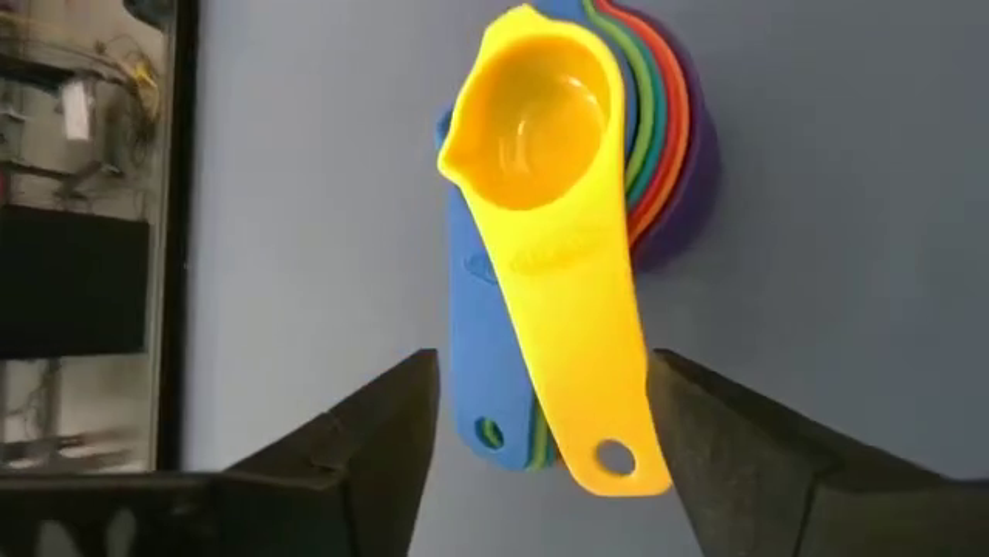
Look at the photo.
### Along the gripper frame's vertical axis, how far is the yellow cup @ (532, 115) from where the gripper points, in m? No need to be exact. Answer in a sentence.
Go 0.05 metres up.

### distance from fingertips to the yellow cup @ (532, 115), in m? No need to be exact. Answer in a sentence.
Distance is 0.07 metres.

